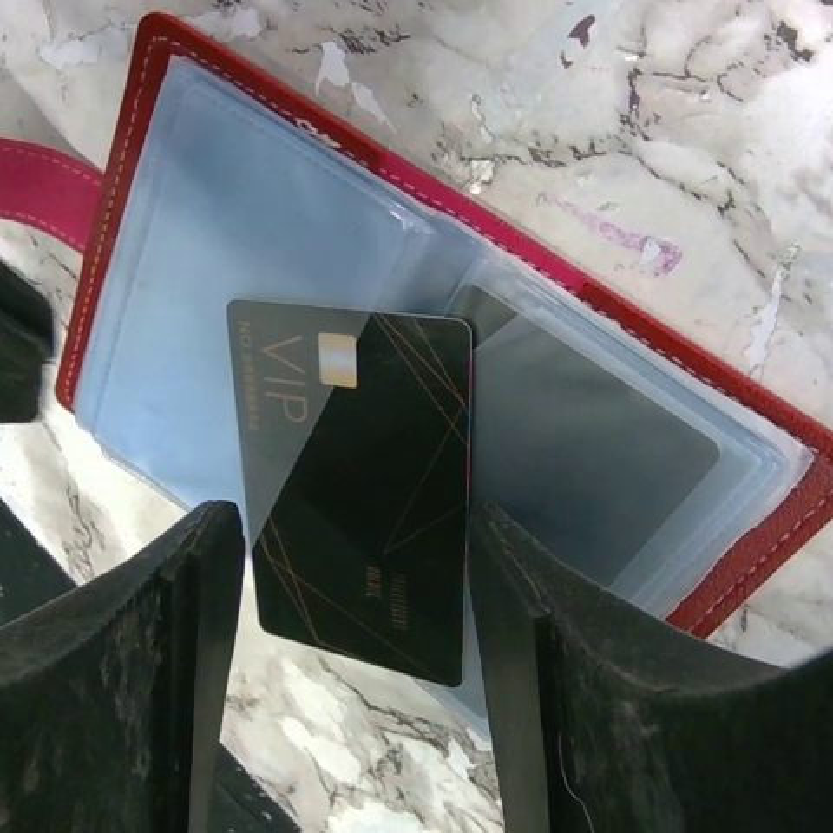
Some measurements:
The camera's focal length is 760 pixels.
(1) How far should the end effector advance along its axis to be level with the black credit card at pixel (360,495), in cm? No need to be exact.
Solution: 1 cm
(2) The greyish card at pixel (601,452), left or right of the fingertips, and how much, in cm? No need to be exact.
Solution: right by 5 cm
